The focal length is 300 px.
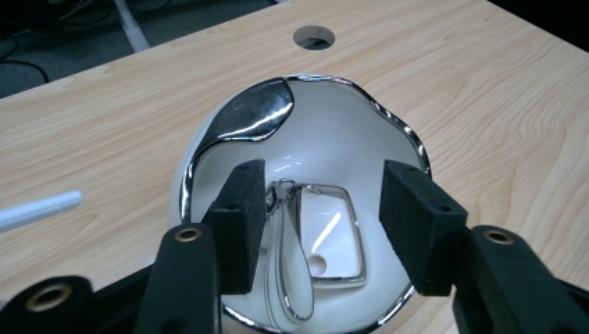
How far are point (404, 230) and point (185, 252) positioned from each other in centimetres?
6.0

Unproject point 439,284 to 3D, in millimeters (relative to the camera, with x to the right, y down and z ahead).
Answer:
(38, 30, 78)

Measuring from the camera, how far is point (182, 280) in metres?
0.056

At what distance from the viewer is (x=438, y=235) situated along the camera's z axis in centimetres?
7.4

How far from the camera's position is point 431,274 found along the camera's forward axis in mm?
77

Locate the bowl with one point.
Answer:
(361, 132)

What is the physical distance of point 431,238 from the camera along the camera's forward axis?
0.074 metres

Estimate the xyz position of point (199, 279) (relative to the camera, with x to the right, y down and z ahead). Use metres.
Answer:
(-0.018, 0.021, 0.056)

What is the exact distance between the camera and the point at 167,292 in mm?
53

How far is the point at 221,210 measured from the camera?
74 millimetres

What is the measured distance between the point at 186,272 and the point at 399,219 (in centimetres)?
6.2

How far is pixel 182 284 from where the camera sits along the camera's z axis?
0.179 ft

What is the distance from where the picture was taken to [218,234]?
75 millimetres
